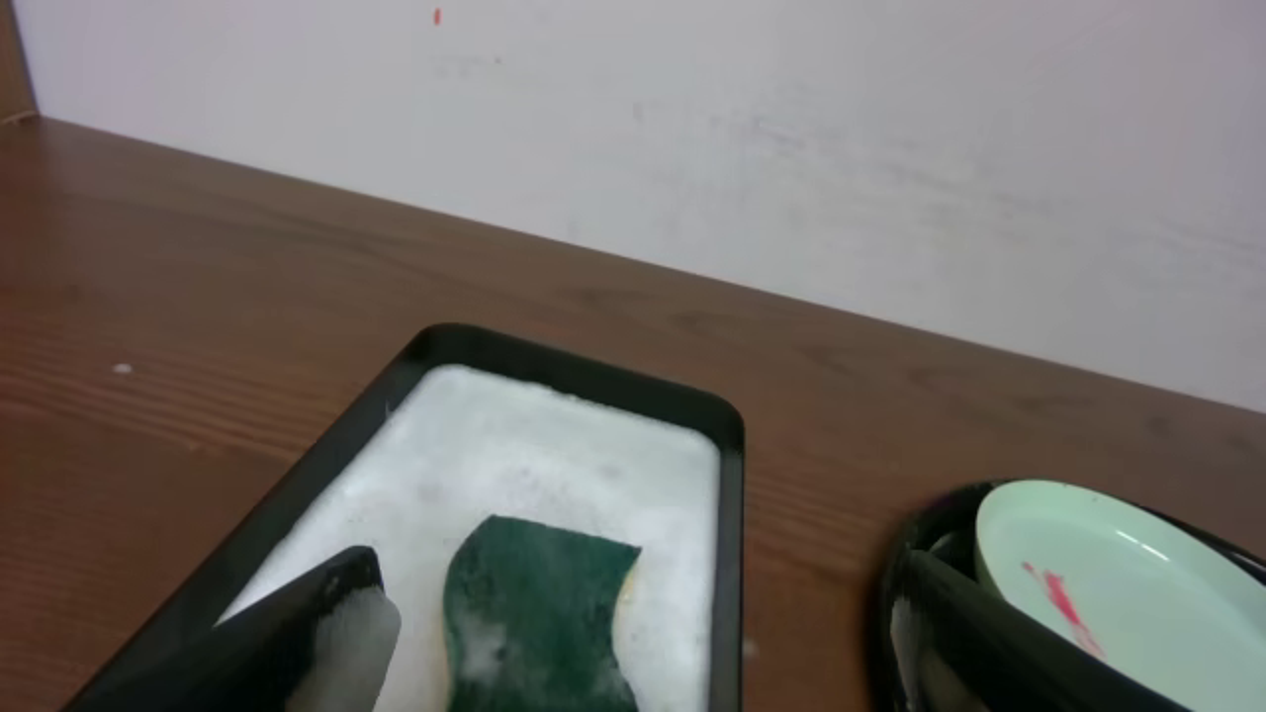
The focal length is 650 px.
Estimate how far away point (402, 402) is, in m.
0.331
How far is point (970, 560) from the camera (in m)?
0.350
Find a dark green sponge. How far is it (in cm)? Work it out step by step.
Location: (535, 582)
Edges: (444, 614), (612, 614)
Apparent size = 612 - 444 = 168 px
Real size ~ 6.1 cm
Distance = focal length * real size / apparent size = 650 * 6.1 / 168 = 23.6 cm
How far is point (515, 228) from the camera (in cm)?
57.8
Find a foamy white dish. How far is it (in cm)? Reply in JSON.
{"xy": [495, 445], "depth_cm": 32.7}
